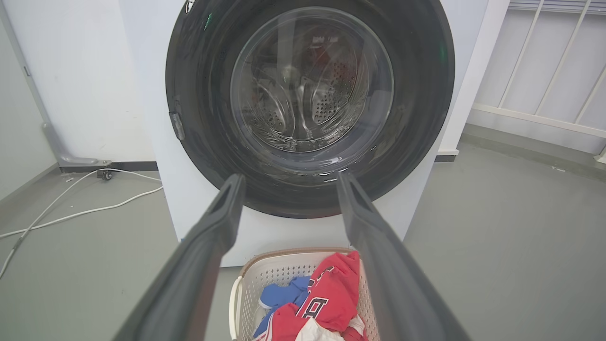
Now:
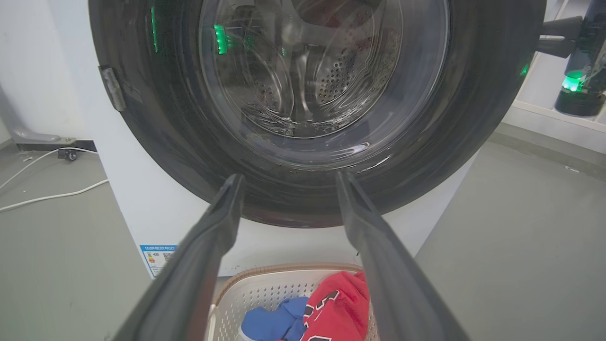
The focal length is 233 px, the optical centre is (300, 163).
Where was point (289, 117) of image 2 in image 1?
[291, 136]
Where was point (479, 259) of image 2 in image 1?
[461, 249]
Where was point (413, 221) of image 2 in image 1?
[393, 214]
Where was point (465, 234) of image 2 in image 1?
[450, 229]
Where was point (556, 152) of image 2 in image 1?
[543, 154]
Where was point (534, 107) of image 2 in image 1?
[519, 114]
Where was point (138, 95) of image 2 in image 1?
[192, 129]
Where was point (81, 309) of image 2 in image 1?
[131, 294]
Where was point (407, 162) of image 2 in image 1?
[377, 165]
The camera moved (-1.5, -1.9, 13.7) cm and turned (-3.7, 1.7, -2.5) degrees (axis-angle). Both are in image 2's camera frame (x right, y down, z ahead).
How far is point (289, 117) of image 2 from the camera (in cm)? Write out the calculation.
Match in image 1: (291, 136)
Lens distortion: small
Without the rotation = (291, 136) rotated by (3.7, -1.7, 2.5) degrees = (285, 120)
Parallax in x = 285 − 289 = -4 px, too small to triangulate
Estimated depth ≈ 37.2 cm
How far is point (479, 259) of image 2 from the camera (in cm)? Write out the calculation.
Match in image 1: (461, 249)
Lens distortion: small
Without the rotation = (461, 249) rotated by (3.7, -1.7, 2.5) degrees = (444, 237)
Parallax in x = 444 − 479 = -35 px
Pixels from centre = 444 − 300 = 144 px
Depth = (focal length × move right − pixels from centre × move ahead) ÷ parallax = (233 × (-1.5) − 144 × 13.7) ÷ (-35) = (-349.5 − 1972.8) ÷ (-35) = -2322.3 ÷ (-35) = 66.4 cm
